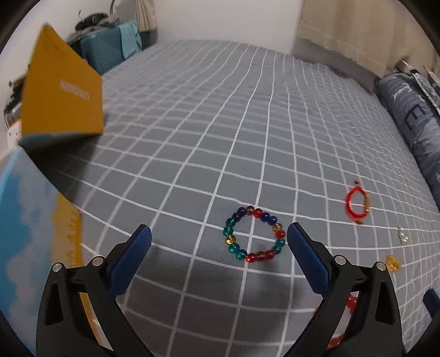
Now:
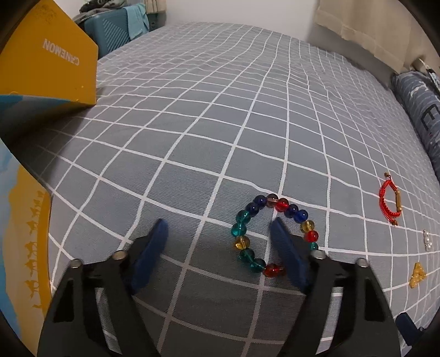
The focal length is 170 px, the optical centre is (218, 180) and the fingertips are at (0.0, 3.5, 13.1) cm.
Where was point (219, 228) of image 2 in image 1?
[214, 230]
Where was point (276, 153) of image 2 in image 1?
[254, 175]
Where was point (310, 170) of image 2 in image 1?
[281, 186]
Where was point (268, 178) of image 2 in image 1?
[247, 195]
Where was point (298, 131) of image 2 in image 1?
[274, 154]
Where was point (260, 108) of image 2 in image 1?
[243, 135]
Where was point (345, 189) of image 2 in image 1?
[312, 198]
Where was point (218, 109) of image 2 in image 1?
[209, 139]
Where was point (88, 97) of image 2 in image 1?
[99, 127]
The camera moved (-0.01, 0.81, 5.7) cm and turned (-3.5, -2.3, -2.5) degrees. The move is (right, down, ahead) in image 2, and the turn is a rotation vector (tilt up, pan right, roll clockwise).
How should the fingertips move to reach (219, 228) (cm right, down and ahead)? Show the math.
Same point in image 1: (214, 230)
Lens distortion: small
Corrected for the turn = (214, 230) rotated by (3.5, 2.3, 2.5) degrees = (219, 219)
Parallax in y = 219 − 228 = -9 px, too small to triangulate
Depth ≈ 10.8 cm
Right of the camera ≈ 0.0 cm
Down from the camera ≈ 3.2 cm
From the fingertips = (right, down, depth) − fingertips = (0.0, 3.2, 10.8) − (0.0, 3.5, 13.1) = (0.0, -0.3, -2.3) cm
Between the fingers? yes
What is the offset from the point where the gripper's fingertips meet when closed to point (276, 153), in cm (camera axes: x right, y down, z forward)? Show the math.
Same point in image 1: (254, 175)
Lens distortion: too large to triangulate
Depth ≈ 15.5 cm
Right of the camera ≈ 5.5 cm
Down from the camera ≈ -2.6 cm
From the fingertips = (right, down, depth) − fingertips = (5.5, -2.6, 15.5) − (0.0, 3.5, 13.1) = (5.5, -6.1, 2.4) cm
Between the fingers? no
